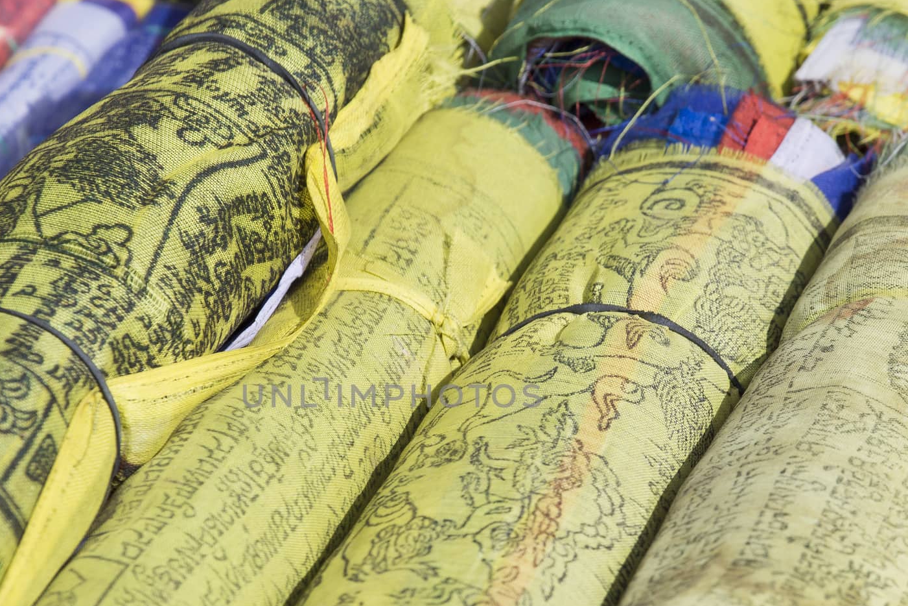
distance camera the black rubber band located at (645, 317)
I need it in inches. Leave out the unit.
22.0
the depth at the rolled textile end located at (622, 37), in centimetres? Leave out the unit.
62.1
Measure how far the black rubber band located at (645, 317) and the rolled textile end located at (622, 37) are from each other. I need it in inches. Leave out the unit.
4.6
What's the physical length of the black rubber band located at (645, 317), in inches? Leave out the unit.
2.9
